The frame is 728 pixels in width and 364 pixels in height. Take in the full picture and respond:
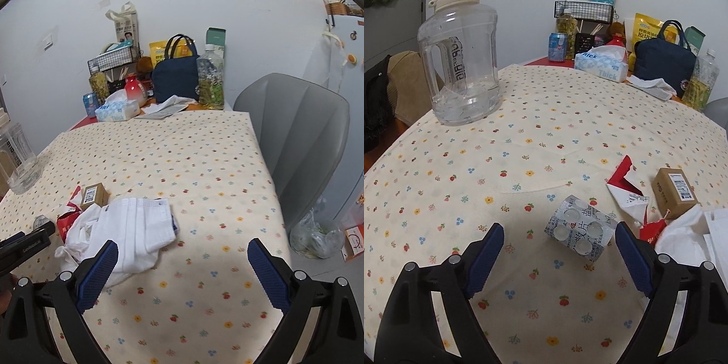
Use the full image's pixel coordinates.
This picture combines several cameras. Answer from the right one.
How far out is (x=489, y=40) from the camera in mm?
170

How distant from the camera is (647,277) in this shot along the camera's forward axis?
6.0cm

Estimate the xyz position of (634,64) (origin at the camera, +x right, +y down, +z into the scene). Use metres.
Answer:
(0.309, -0.425, 0.453)

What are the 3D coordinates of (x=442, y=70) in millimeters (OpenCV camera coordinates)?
(-143, -147, 164)

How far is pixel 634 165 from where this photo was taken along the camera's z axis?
0.180m

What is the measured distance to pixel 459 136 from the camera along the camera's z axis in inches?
8.20

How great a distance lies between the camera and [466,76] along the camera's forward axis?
187 millimetres

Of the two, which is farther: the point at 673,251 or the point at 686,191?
the point at 686,191

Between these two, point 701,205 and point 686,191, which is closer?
point 686,191

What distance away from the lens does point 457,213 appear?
138mm

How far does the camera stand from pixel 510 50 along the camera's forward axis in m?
0.781

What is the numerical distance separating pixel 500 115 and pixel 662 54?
54.6cm

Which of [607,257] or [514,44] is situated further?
[514,44]

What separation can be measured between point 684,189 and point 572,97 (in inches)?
9.50

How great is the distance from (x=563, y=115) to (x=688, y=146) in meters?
0.225

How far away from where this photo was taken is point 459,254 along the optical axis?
11.5 cm

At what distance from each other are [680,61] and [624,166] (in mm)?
535
